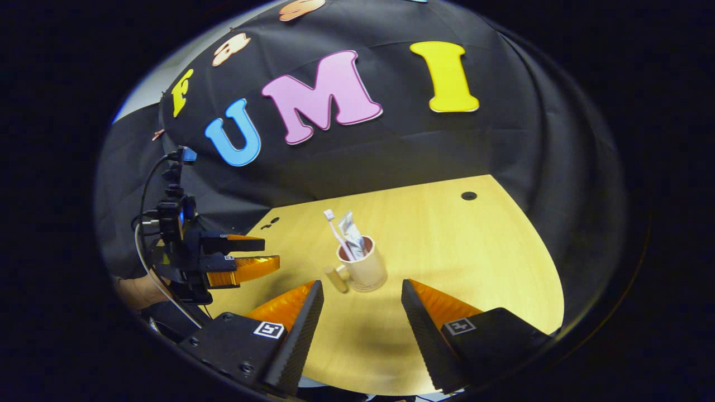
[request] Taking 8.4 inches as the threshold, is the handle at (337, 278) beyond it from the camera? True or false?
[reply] true
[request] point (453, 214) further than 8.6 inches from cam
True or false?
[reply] true
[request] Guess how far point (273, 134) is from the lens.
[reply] roughly 23.9 inches
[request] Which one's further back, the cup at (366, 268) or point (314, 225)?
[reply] point (314, 225)
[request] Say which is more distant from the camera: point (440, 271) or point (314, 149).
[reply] point (314, 149)
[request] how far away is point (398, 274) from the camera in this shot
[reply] roughly 13.8 inches
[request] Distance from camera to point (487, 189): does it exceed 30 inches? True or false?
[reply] false
